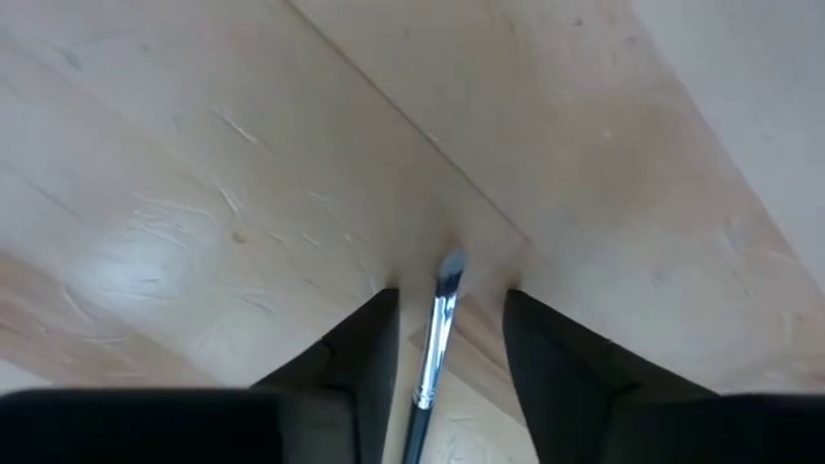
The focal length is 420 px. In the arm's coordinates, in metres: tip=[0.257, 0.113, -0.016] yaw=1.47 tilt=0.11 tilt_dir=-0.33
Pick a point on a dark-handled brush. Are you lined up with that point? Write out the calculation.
Dark-handled brush: pixel (445, 303)
Where the gripper would land: (453, 304)
Gap right in the image ≈ -0.002 m
Gap up in the image ≈ 0.002 m
Image right, in the arm's axes = (cos(yaw), sin(yaw)) = (cos(1.47), sin(1.47)) = (0.101, 0.995)
Image up, in the arm's axes = (-sin(yaw), cos(yaw)) = (-0.995, 0.101)
Move = gap right · image right + gap up · image up = -0.002 · (0.101, 0.995) + 0.002 · (-0.995, 0.101) = (-0.002, -0.002) m
New position = tip + move = (0.257, 0.113) + (-0.002, -0.002) = (0.255, 0.111) m
Distance to move = √((-0.002)² + (-0.002)²) = 0.003 m
Lined up (within 0.02 m)? 0.003 < 0.02, so yes
